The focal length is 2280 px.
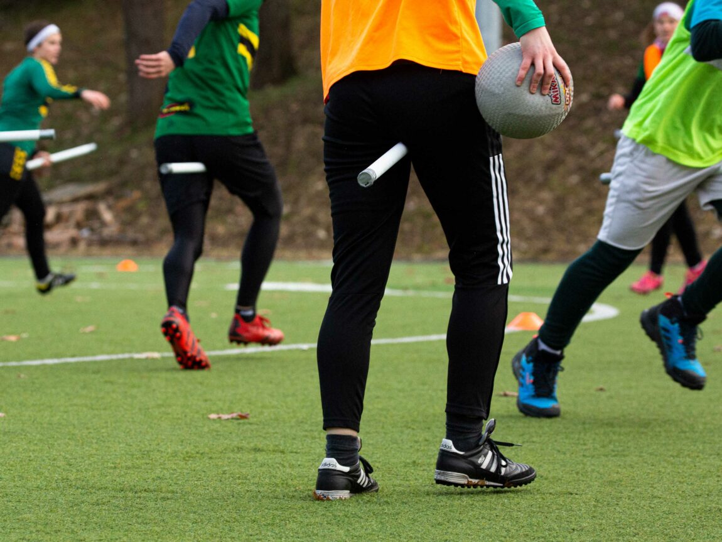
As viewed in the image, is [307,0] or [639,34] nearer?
[639,34]

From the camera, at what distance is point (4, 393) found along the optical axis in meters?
9.78

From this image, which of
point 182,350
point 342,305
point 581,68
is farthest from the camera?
point 581,68

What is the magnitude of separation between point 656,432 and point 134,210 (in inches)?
1310

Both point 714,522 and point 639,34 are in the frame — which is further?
point 639,34

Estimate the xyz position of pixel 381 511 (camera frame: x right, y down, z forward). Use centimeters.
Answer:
(5, 63, 595)

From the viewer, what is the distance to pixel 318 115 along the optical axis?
138ft

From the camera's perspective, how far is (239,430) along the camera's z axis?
27.2 ft

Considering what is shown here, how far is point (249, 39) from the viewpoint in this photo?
12.4 meters

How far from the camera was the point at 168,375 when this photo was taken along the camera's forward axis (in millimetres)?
11133

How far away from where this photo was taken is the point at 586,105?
123 ft

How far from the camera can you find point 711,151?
8.88m

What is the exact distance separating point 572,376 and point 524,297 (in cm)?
875

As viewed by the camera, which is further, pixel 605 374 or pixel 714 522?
pixel 605 374

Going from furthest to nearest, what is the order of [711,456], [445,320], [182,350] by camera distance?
[445,320] → [182,350] → [711,456]

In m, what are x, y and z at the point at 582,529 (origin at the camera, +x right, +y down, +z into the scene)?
(0.54, 0.63, 5.58)

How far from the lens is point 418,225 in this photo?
35.6 meters

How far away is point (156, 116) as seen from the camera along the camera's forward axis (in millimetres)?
46187

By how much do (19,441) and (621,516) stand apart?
258 centimetres

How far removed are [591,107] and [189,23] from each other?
87.1ft

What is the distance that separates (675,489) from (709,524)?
80 centimetres

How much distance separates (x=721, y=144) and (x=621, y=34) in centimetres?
3192

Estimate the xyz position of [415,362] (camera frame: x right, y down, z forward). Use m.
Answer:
(0.30, 0.49, 12.27)
